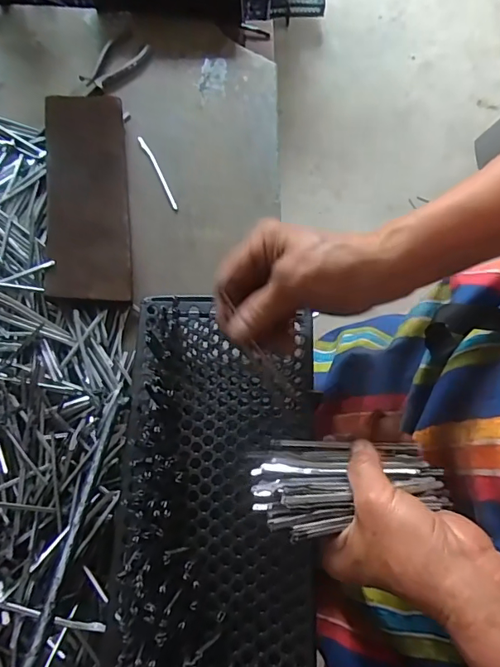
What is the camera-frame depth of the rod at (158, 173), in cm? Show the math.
Edges: (139, 136), (177, 211)
True size across the view ≈ 9.7 cm
Size in the image = √((177 − 139)² + (211 − 136)²) = 84 px
Focal length ≈ 470 px
Distance = focal length × true size ÷ size in the image = 470 × 9.7 ÷ 84 = 54.3 cm
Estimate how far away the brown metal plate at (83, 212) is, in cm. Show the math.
Edges: (90, 96), (90, 301)
True size across the view ≈ 22.2 cm
Size in the image = 301 − 96 = 205 px
Distance = focal length × true size ÷ size in the image = 470 × 22.2 ÷ 205 = 50.9 cm
